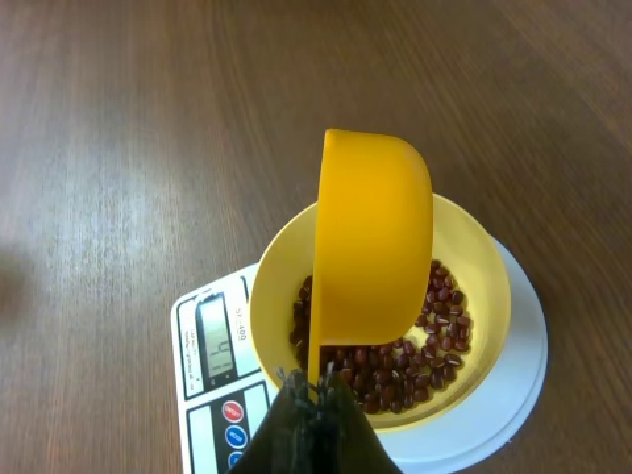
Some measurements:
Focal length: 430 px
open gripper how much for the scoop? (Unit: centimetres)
2.8 centimeters
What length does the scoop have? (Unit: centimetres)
5.6 centimeters
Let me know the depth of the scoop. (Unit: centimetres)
10.1 centimeters
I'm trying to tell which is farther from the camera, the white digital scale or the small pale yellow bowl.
the white digital scale
